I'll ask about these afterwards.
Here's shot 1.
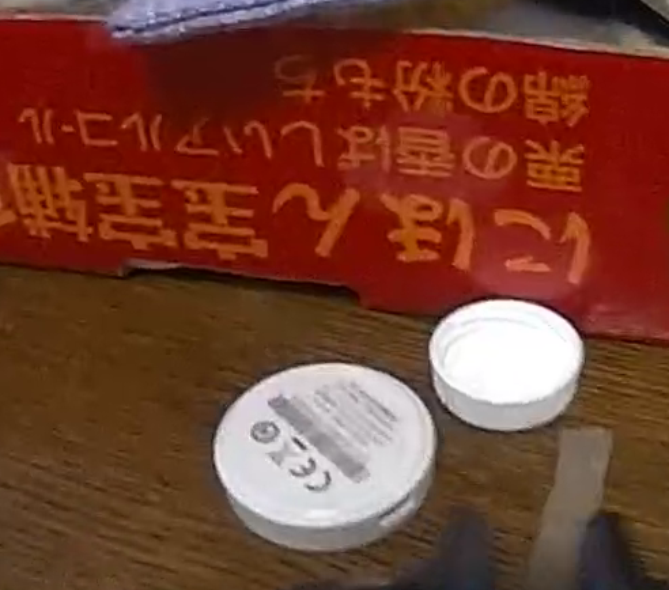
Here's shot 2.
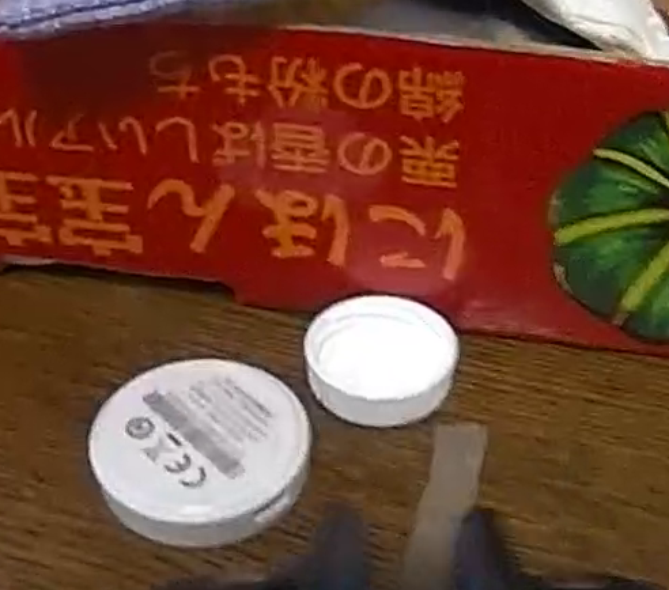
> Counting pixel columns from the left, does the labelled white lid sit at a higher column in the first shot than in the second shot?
yes
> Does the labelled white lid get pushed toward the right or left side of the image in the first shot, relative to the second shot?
right
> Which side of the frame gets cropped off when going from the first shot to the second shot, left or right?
left
